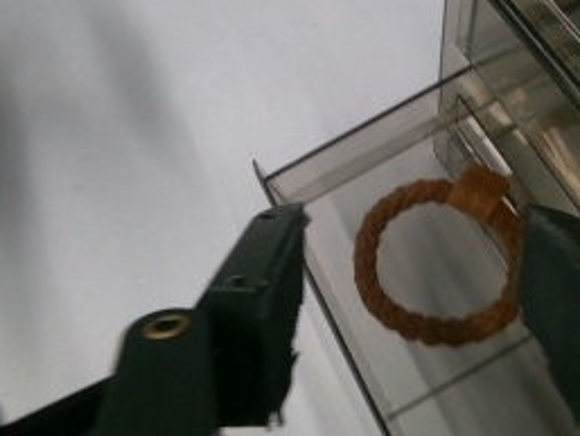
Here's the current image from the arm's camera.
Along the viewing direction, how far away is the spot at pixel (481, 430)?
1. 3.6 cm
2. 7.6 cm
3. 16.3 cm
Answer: 3
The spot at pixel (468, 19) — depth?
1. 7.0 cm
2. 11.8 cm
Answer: 2
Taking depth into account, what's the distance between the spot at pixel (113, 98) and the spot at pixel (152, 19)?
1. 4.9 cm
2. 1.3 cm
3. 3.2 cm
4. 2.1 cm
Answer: 1
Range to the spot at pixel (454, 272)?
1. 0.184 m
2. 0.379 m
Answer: 1
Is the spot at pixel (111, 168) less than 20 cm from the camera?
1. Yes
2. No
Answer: 2
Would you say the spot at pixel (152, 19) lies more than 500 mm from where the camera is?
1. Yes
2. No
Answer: 2
